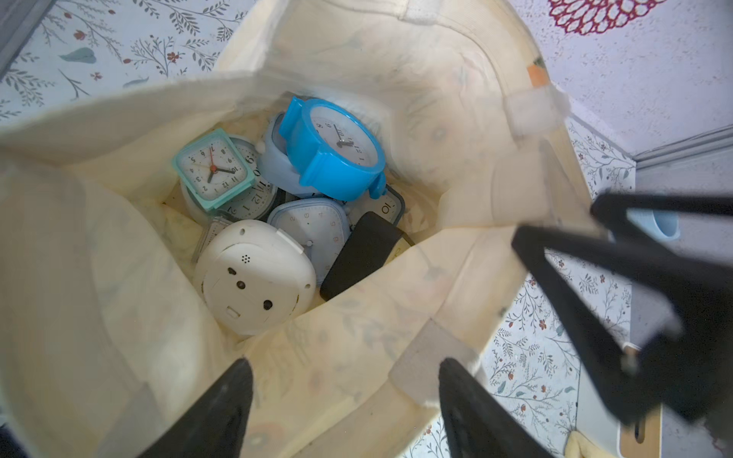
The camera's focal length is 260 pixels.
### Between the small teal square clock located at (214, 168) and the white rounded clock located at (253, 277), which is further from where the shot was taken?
The small teal square clock is further.

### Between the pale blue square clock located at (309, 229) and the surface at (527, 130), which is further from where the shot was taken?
The pale blue square clock located at (309, 229) is further.

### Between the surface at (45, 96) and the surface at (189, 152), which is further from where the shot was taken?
The surface at (45, 96) is further.

